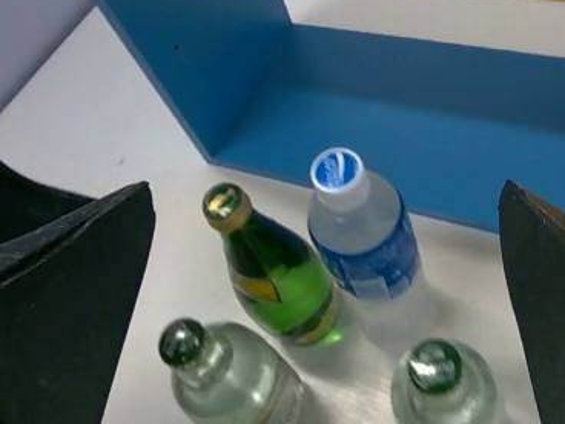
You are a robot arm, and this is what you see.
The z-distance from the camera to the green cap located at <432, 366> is 0.295m.
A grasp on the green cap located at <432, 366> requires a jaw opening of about 0.026m.
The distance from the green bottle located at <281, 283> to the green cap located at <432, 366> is 0.141m.
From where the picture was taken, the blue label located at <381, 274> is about 0.370m away.
